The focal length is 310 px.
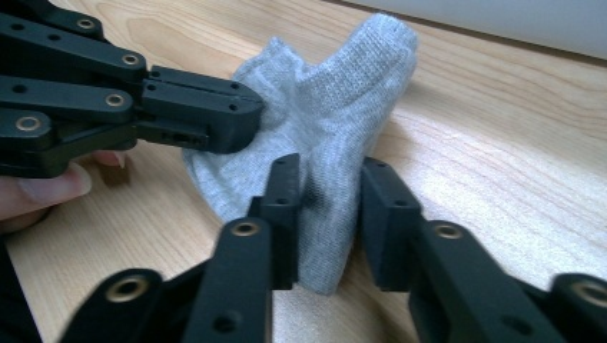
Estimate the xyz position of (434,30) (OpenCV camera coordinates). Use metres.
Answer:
(0.061, -0.065, 0.143)

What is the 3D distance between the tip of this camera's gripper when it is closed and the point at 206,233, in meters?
0.05

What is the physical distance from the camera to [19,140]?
0.08m

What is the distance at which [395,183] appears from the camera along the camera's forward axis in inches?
3.08

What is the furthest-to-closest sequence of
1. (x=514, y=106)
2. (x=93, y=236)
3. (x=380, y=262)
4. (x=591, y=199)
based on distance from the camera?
(x=93, y=236)
(x=514, y=106)
(x=591, y=199)
(x=380, y=262)

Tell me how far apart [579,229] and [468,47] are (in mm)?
83

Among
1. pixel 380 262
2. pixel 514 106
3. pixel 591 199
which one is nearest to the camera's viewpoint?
pixel 380 262

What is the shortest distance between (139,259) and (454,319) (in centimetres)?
12.2

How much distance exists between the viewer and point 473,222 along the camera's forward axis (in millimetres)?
100

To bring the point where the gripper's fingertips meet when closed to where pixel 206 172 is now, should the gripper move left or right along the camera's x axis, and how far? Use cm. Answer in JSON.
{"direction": "left", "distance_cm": 4.2}

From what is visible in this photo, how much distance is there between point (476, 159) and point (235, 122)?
8.4 centimetres

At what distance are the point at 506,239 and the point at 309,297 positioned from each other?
6.4cm

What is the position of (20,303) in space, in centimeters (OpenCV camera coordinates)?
(-12.5, 5.9, 13.7)

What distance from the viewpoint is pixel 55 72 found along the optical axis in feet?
0.35

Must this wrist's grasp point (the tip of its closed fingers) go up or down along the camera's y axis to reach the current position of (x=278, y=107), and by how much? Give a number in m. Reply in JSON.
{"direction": "up", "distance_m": 0.028}

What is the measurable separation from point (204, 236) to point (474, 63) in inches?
5.21

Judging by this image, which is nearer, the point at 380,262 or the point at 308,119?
the point at 380,262

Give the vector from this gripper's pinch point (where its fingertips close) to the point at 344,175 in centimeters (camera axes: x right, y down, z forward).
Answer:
(0.3, -0.6, -2.7)

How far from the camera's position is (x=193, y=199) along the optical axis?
136 mm

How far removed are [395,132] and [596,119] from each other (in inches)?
2.57

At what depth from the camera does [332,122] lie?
92mm

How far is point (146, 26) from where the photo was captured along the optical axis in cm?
22.0

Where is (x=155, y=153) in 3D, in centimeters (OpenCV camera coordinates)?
(-7.4, -0.9, 15.6)

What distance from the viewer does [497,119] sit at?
115 mm

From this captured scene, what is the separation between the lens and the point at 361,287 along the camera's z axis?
10.0cm

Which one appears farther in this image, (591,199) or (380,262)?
(591,199)
